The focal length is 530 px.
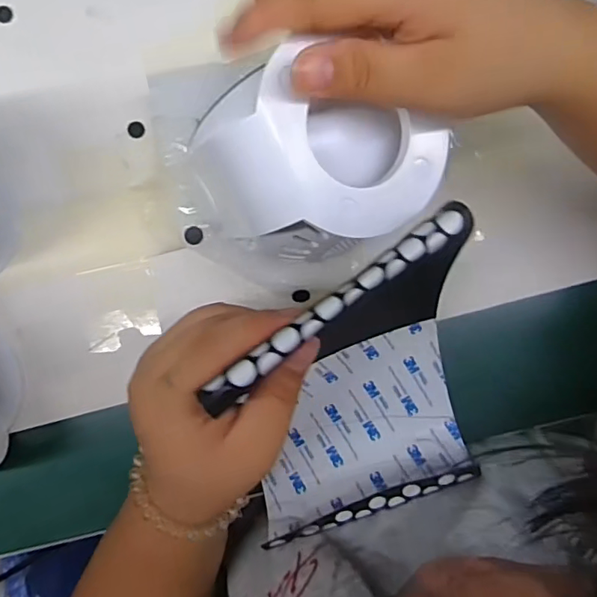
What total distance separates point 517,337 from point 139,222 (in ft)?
1.225

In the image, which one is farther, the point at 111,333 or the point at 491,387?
the point at 491,387

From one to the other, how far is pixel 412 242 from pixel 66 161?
236 mm

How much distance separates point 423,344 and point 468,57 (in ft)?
0.527

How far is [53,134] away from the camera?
1.080 ft

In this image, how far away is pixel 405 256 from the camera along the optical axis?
7.79 inches

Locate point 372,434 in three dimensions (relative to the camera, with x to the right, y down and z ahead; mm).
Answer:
(45, 83, 324)

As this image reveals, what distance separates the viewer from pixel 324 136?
233mm

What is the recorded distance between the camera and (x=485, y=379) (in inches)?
21.18

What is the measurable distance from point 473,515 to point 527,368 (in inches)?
11.35

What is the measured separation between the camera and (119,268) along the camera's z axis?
32.6 centimetres

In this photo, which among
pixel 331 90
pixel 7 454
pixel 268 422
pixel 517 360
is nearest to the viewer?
pixel 331 90

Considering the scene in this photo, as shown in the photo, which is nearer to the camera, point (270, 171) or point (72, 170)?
point (270, 171)

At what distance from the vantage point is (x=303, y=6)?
0.603ft

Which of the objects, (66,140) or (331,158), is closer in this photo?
(331,158)

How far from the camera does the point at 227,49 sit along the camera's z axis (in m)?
0.195

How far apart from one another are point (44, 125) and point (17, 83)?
0.032 m

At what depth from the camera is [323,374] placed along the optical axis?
0.299 metres

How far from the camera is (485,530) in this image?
25.6cm

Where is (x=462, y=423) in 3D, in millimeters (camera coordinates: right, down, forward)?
(171, 130, 553)

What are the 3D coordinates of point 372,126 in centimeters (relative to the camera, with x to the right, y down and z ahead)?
(3.3, -7.7, 23.6)

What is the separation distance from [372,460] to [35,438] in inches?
8.20

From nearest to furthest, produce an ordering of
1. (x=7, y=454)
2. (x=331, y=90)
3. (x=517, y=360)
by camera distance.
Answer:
(x=331, y=90), (x=7, y=454), (x=517, y=360)
